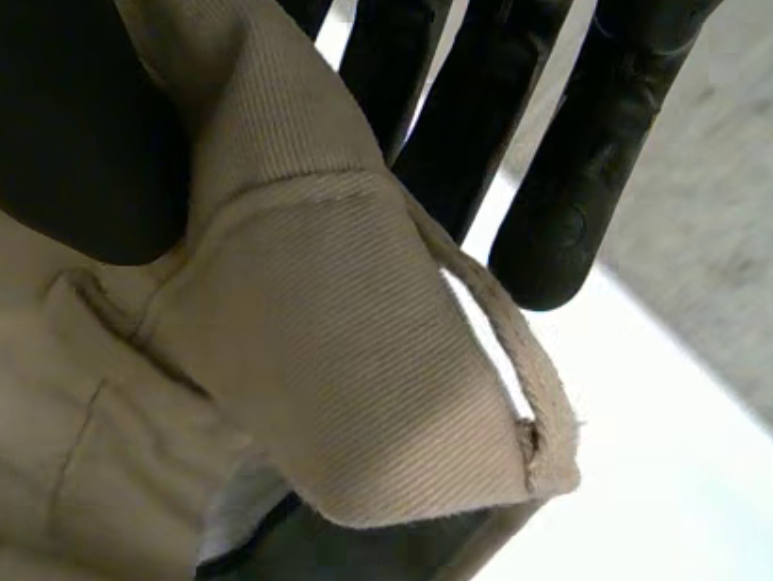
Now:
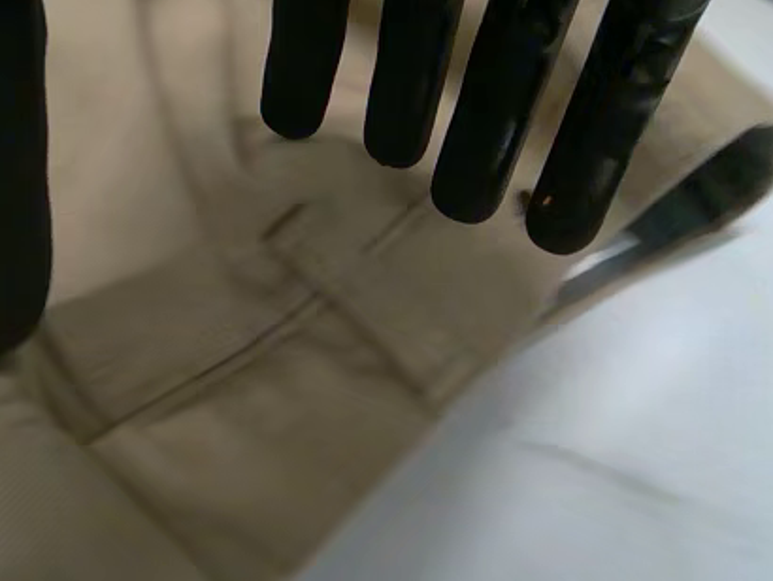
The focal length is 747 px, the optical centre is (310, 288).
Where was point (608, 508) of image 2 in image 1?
out of view
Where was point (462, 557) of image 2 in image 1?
out of view
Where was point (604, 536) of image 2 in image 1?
out of view
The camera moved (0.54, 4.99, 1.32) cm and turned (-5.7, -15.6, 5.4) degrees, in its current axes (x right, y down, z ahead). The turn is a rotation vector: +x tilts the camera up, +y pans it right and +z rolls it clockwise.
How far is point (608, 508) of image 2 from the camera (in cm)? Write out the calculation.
In image 1: out of view, so can't triangulate
Depth ≈ 17.0 cm
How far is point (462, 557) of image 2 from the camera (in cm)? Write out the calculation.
In image 1: out of view, so can't triangulate
Depth ≈ 15.0 cm
